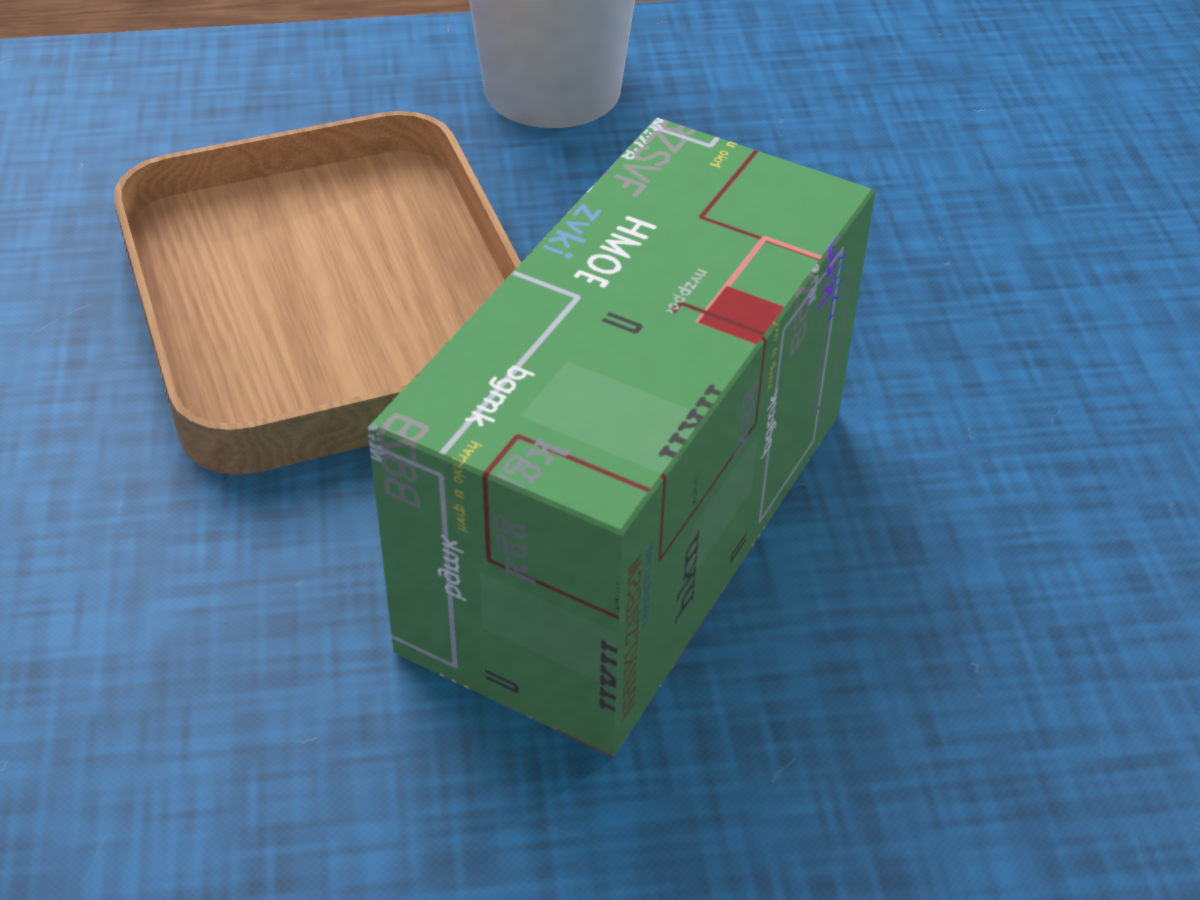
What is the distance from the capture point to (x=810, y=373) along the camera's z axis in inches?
16.56

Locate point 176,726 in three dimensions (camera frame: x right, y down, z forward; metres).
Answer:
(-0.097, 0.064, 0.392)

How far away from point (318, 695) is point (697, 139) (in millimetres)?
164

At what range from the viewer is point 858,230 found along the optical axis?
0.411 m

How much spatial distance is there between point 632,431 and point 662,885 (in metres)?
0.098

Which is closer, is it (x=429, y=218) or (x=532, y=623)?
(x=532, y=623)

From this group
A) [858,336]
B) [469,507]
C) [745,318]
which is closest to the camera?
[469,507]

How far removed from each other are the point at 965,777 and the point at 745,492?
0.083 m

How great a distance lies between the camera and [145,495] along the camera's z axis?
1.451ft

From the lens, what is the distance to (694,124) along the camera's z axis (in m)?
0.562

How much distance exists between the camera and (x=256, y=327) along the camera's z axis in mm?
484

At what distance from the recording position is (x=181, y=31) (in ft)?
1.954

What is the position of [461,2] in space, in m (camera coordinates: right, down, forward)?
(-0.189, -0.610, 2.323)

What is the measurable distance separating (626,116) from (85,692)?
268 millimetres

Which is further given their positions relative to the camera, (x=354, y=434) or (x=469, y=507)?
(x=354, y=434)

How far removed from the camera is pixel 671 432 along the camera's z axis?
35.2cm

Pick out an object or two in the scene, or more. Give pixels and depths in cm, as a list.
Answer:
- tray (305,279): 49.9 cm

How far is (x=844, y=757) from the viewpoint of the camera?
38.9cm
